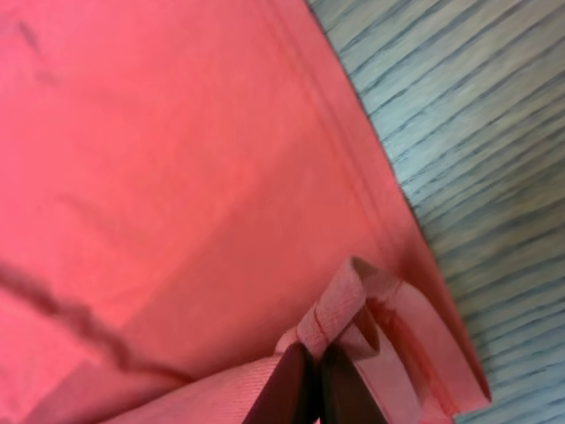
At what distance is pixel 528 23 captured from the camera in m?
0.154

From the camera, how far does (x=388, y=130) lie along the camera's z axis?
0.178 metres

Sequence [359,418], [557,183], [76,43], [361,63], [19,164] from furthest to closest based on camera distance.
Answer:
1. [19,164]
2. [76,43]
3. [361,63]
4. [557,183]
5. [359,418]

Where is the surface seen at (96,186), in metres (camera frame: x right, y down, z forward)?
(-0.099, -0.014, 0.238)

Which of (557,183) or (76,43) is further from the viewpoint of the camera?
(76,43)

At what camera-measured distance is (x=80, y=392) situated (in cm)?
26.2

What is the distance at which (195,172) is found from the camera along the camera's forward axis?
215mm

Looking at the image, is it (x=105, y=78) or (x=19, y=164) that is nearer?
(x=105, y=78)

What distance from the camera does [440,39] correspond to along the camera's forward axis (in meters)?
0.166

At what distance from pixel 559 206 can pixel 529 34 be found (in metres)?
0.066

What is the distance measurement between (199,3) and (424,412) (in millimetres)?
209

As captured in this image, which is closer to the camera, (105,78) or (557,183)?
(557,183)

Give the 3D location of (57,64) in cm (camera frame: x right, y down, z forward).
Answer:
(-11.9, -7.9, 23.8)

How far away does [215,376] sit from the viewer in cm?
22.4

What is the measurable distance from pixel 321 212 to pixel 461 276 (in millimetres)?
65

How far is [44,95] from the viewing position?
0.244m

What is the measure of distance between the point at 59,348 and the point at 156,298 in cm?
8.0

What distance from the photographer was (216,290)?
219 mm

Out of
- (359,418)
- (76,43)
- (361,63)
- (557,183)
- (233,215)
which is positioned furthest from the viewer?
(76,43)

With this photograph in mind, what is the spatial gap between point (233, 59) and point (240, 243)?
0.282ft

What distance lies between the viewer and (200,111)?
210 millimetres

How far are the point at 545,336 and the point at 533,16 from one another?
12.4cm

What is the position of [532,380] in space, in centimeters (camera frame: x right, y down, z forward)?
(10.2, 6.9, 16.9)
